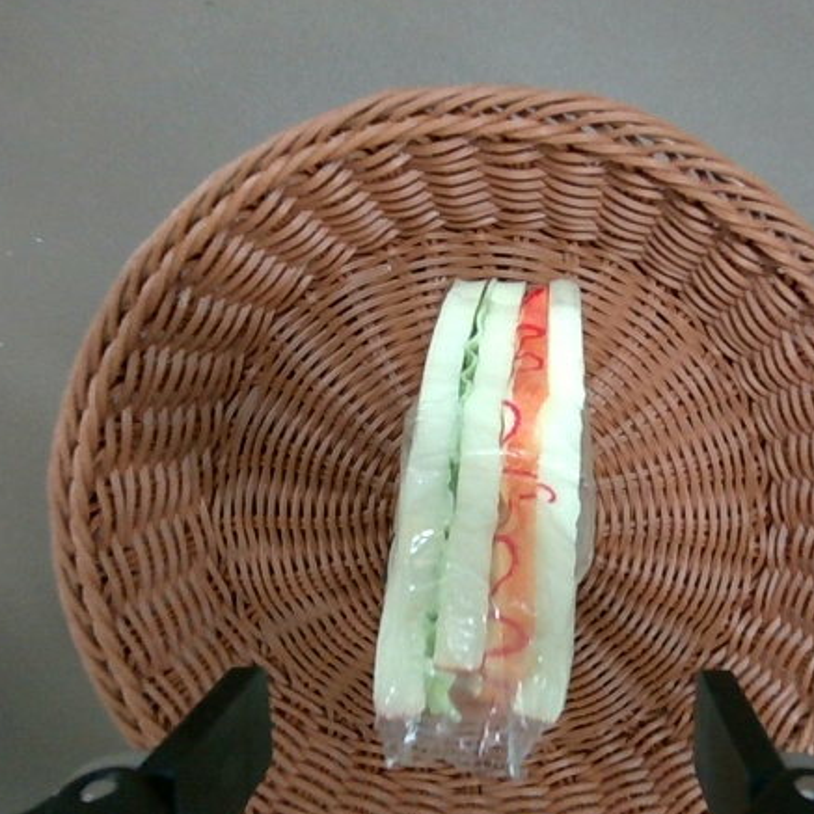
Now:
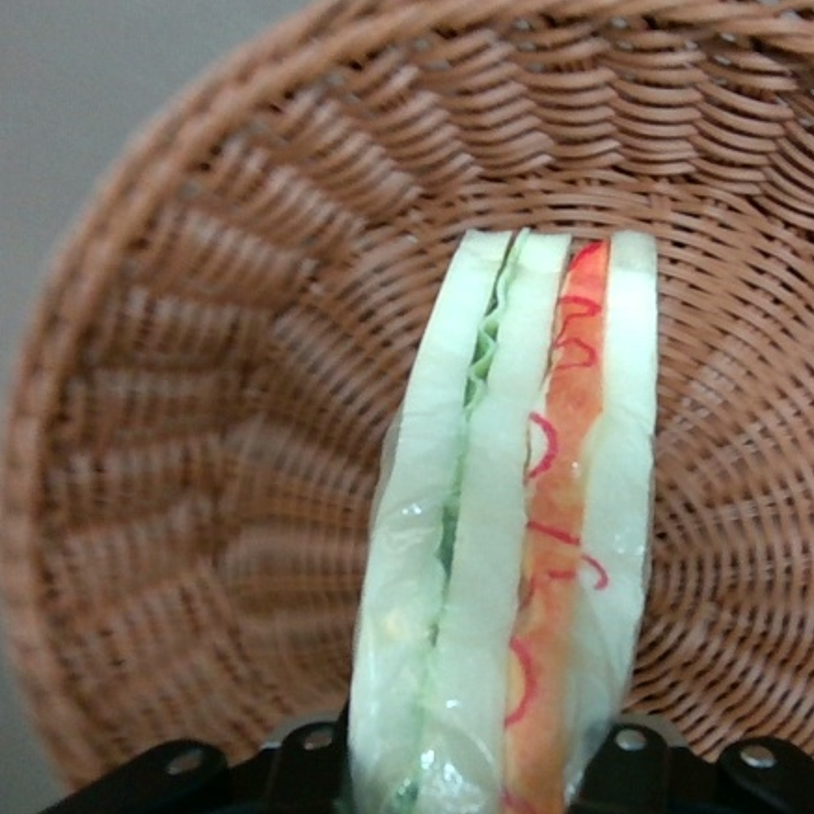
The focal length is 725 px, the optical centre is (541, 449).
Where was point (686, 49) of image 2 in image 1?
[593, 165]
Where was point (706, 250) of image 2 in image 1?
[601, 296]
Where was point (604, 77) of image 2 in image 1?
[538, 174]
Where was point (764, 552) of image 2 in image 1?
[629, 513]
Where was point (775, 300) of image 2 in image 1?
[647, 335]
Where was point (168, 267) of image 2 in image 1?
[210, 274]
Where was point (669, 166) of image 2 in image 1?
[579, 234]
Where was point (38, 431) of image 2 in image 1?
[103, 388]
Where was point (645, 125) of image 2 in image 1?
[563, 207]
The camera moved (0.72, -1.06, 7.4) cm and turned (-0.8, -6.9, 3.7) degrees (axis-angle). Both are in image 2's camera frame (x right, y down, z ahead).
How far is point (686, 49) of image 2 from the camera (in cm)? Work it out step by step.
Same point in image 1: (593, 165)
Lens distortion: small
Without the rotation = (593, 165) rotated by (0.8, 6.9, -3.7) degrees = (663, 143)
Disparity in y = 143 − 49 = 94 px
Pixels from centre = 143 − 449 = -306 px
Depth = (focal length × move down − pixels from centre × move ahead) / disparity = (725 × (-1.06) − (-306) × 7.4) / 94 = (-768.5 − (-2264.4)) / 94 = 1495.9 / 94 = 15.9 cm
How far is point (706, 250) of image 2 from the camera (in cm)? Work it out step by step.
Same point in image 1: (601, 296)
Lens distortion: small
Without the rotation = (601, 296) rotated by (0.8, 6.9, -3.7) degrees = (680, 276)
Disparity in x = 680 − 706 = -26 px
Pixels from centre = 680 − 541 = 139 px
Depth = (focal length × move right − pixels from centre × move ahead) / disparity = (725 × 0.72 − 139 × 7.4) / (-26) = (522 − 1028.6) / (-26) = -506.6 / (-26) = 19.5 cm
